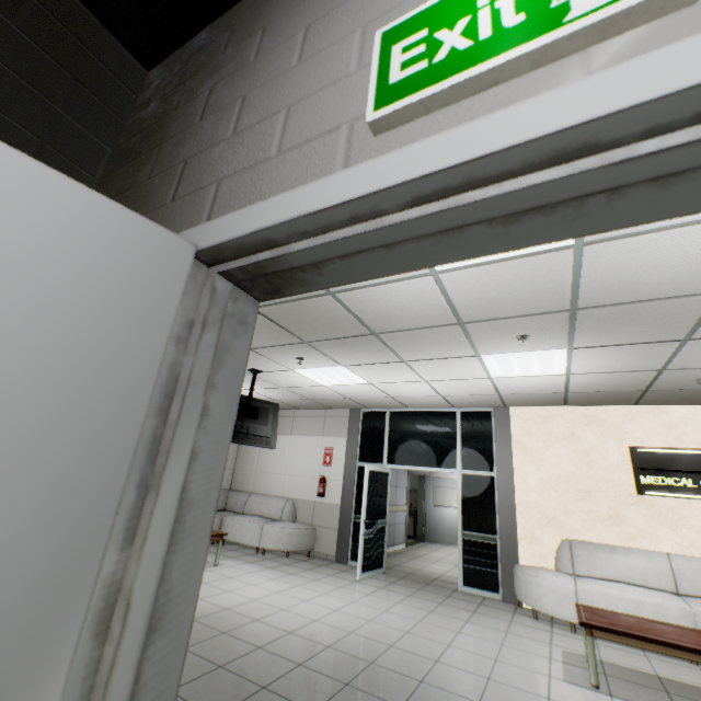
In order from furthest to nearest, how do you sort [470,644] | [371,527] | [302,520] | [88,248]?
[302,520] → [371,527] → [470,644] → [88,248]

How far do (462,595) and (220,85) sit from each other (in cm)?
737

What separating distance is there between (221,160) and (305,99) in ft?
0.92

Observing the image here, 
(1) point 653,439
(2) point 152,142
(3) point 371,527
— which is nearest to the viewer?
(2) point 152,142

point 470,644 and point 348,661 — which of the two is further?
point 470,644

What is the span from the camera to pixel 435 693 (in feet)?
9.87

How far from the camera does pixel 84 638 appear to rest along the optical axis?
586 mm

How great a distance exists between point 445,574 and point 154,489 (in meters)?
8.33

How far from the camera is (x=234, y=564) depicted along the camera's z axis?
6434mm

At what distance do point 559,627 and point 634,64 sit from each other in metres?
6.70

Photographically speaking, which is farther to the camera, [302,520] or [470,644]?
[302,520]

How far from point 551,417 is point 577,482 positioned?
1.14m

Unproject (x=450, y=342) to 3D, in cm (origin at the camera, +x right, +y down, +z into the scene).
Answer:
(119, -10, 418)

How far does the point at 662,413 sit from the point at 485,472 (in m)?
3.00

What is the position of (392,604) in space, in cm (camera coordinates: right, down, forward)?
(62, 374, 518)

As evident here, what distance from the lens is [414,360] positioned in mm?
4926

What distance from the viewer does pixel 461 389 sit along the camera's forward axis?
604 cm

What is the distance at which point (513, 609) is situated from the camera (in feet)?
18.0

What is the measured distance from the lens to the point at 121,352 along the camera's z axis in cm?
63

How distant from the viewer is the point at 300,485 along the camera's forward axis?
28.0 ft

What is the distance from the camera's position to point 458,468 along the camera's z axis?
6.98m

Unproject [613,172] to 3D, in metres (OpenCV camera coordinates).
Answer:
(0.37, -0.25, 0.49)

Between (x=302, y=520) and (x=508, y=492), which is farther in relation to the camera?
(x=302, y=520)
